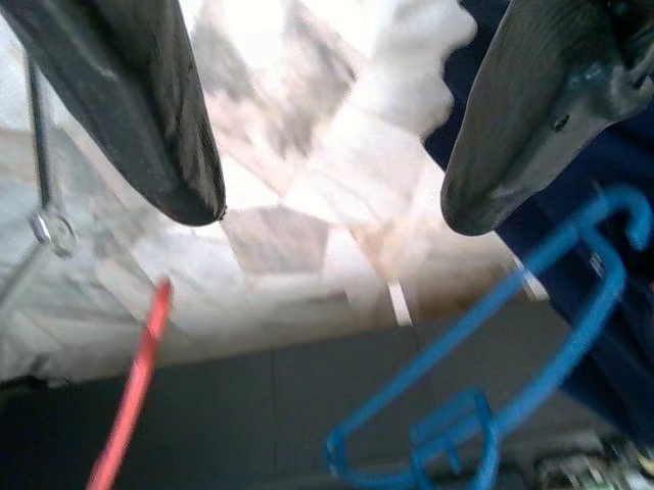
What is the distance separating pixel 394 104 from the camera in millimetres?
1009

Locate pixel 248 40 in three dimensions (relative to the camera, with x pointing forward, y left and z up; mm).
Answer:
(832, 155, 403)

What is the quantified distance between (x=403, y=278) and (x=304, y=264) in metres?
0.25

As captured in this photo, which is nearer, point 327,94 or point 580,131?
point 580,131

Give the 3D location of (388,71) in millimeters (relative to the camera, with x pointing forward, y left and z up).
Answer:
(935, -141, 381)

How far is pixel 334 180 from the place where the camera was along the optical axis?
1.12m

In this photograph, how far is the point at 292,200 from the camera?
1.07 meters

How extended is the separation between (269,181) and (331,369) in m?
0.52

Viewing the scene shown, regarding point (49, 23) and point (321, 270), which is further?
point (321, 270)

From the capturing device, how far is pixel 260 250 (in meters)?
0.98

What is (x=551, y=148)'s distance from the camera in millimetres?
68

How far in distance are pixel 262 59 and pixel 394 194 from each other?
0.45 meters

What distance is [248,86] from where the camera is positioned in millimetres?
912

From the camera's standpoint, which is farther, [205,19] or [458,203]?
[205,19]

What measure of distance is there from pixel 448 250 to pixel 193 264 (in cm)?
59.9

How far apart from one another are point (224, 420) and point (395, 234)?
548 mm

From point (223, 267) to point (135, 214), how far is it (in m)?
0.26

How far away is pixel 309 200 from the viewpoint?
106.9 centimetres

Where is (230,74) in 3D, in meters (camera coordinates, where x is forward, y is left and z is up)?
(0.880, 0.203, 0.354)

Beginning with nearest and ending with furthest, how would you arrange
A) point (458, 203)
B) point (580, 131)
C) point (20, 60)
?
point (580, 131), point (458, 203), point (20, 60)

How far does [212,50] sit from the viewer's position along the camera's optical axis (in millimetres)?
834

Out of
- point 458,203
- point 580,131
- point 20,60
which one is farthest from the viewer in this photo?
point 20,60

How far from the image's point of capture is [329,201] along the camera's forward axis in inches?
41.82
